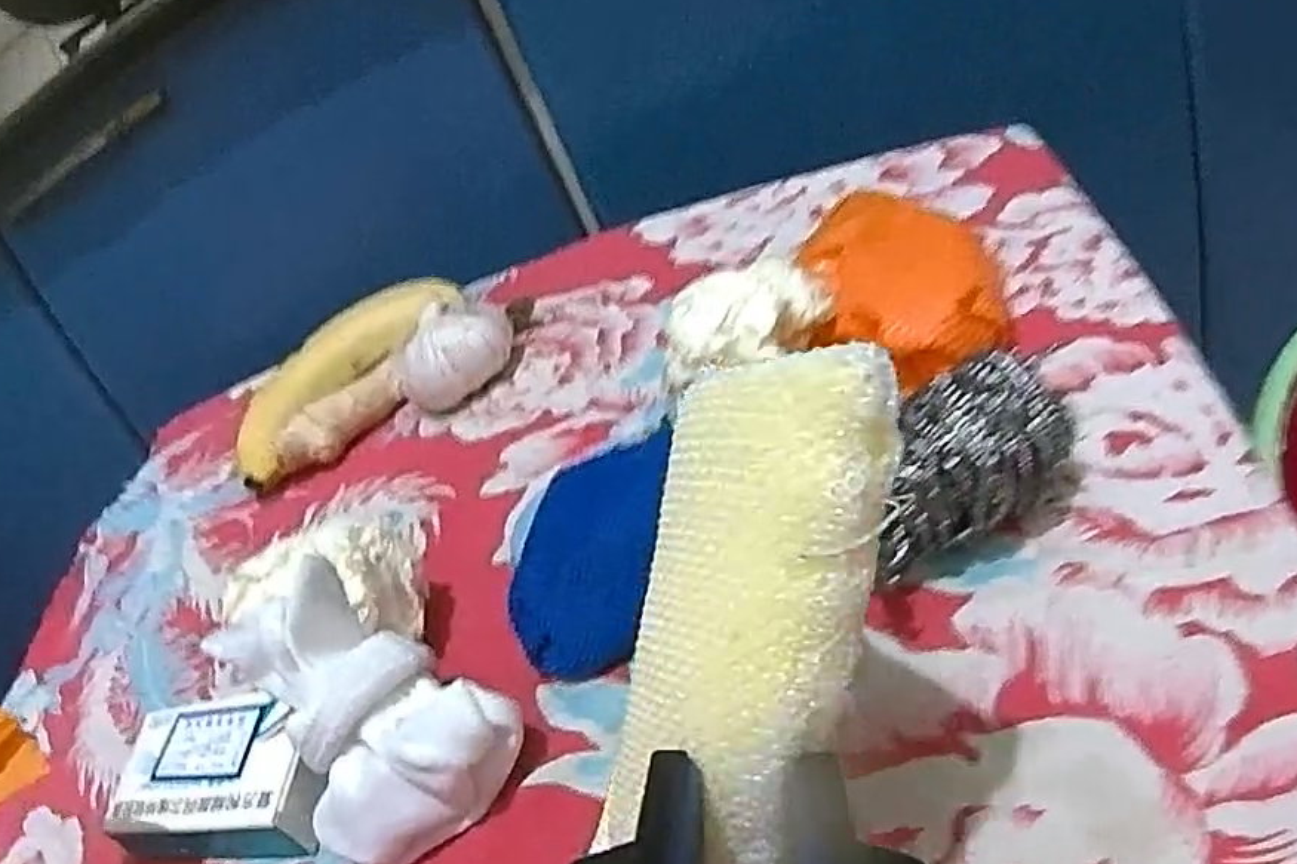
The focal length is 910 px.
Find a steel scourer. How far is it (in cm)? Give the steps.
Pixel: (976, 461)
Opposite edges: (924, 389), (992, 537)
Size in the image = √((992 − 924)² + (537 − 389)²) = 163 px
Physical size ≈ 4.1 cm
Depth = focal length × physical size ÷ size in the image = 910 × 4.1 ÷ 163 = 22.9 cm
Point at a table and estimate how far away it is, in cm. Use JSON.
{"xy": [1124, 778], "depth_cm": 17.5}
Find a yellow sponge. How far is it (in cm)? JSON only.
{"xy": [767, 586], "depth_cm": 12.1}
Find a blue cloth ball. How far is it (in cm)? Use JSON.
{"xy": [590, 557], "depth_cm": 24.1}
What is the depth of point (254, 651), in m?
0.213
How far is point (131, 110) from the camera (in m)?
0.429
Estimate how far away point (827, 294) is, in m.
0.283
